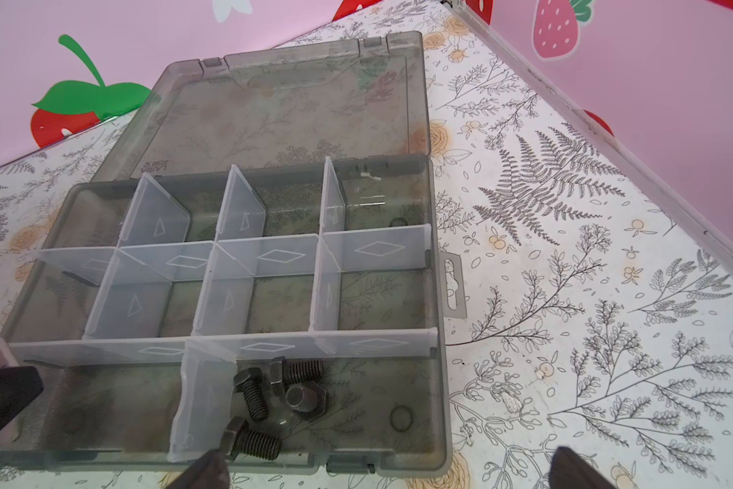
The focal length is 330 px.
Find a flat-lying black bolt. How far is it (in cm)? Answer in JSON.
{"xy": [242, 440], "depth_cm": 20.9}
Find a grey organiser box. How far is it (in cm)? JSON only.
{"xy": [209, 266], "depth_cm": 21.7}
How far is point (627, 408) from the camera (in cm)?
20.9
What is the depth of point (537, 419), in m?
0.21
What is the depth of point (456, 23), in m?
0.39
